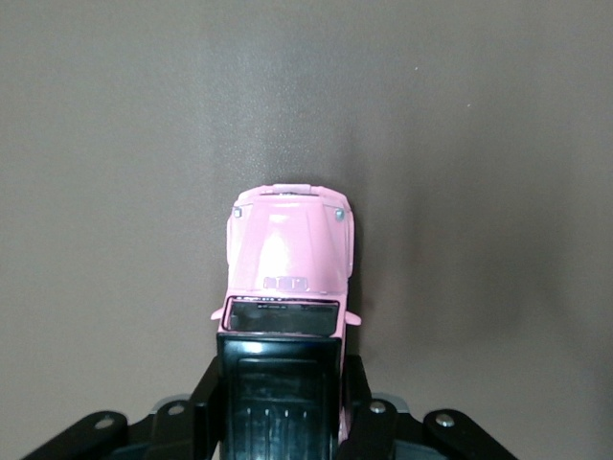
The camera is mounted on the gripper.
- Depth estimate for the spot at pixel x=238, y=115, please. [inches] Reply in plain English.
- Measured from the camera, the spot at pixel x=238, y=115 is 6.4 in away.
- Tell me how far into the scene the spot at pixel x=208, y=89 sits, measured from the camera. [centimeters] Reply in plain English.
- The spot at pixel x=208, y=89 appears at a camera distance of 16.3 cm.
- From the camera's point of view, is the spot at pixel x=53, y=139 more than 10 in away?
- no
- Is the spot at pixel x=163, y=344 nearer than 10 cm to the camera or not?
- no
